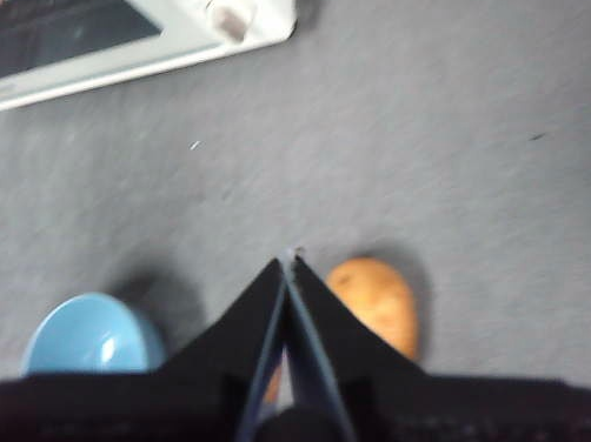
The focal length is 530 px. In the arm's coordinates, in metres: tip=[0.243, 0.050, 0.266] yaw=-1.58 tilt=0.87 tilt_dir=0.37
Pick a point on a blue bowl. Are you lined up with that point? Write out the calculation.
Blue bowl: pixel (91, 334)
Going straight down, the gripper lands at: (443, 355)
Offset right in the image ~ -0.285 m
Offset up in the image ~ 0.022 m
Image right, in the arm's axes = (cos(yaw), sin(yaw)) = (cos(-1.58), sin(-1.58)) = (-0.009, -1.000)
Image up, in the arm's axes = (-sin(yaw), cos(yaw)) = (1.000, -0.009)
Move = offset right * image right + offset up * image up = -0.285 * (-0.009, -1.000) + 0.022 * (1.000, -0.009) = (0.025, 0.285) m
Goal = tip + move = (0.243, 0.050) + (0.025, 0.285) = (0.268, 0.335) m
Length of the move = sqrt(0.025**2 + 0.285**2) = 0.286 m
Lined up (within 0.02 m)? 0.286 >= 0.02, so no
